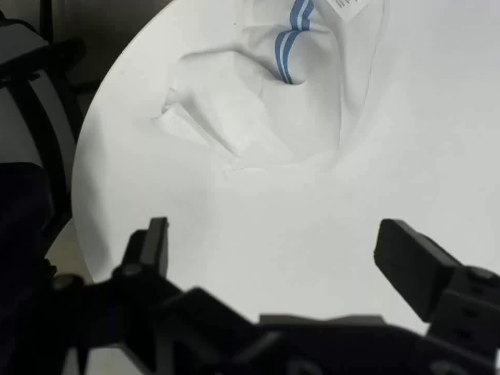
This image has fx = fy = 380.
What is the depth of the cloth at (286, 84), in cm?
50.7
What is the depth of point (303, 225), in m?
0.632
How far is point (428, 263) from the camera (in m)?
0.128
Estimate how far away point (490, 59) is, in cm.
47.4
